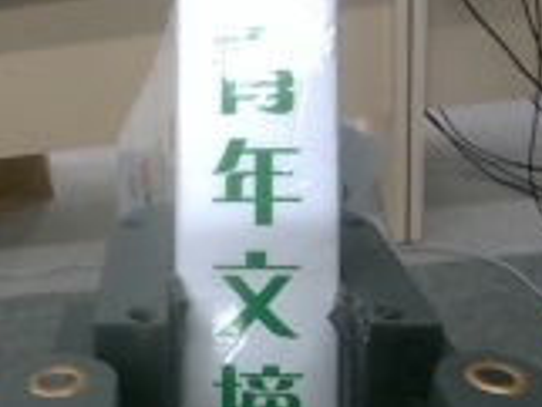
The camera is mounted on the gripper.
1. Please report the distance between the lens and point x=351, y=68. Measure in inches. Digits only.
57.1
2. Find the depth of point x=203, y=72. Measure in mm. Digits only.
87
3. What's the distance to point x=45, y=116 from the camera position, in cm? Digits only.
144.8
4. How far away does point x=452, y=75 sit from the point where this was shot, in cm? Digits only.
145.5
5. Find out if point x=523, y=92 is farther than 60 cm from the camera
Yes
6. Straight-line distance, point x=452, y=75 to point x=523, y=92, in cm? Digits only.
13.7
